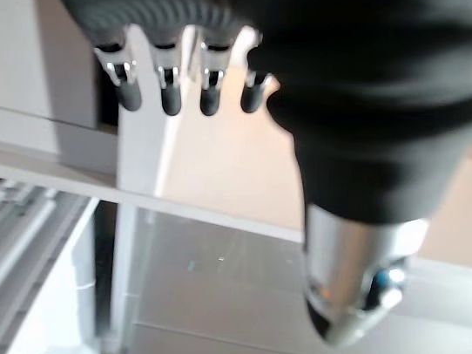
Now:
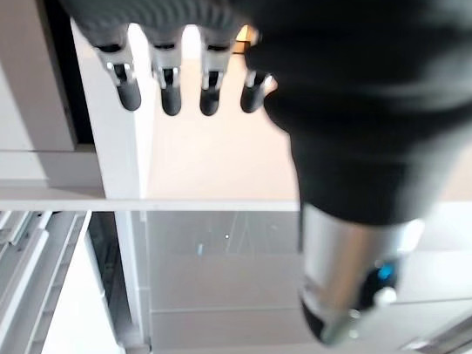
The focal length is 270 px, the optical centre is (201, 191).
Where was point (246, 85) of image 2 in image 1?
on the gripper
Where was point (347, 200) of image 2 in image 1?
on the gripper
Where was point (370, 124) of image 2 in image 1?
on the gripper
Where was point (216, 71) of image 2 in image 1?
on the gripper
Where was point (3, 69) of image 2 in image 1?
[41, 25]
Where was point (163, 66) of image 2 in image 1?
on the gripper
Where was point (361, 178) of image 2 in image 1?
on the gripper
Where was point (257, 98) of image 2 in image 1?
on the gripper
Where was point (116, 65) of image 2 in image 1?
on the gripper
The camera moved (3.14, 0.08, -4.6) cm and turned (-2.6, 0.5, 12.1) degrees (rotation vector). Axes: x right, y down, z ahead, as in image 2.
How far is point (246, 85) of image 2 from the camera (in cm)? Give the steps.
In image 1: it moves with the camera, so can't triangulate
Depth by eye ≈ 16.4 cm
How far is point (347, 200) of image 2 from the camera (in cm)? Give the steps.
In image 1: it moves with the camera, so can't triangulate
Depth by eye ≈ 6.5 cm
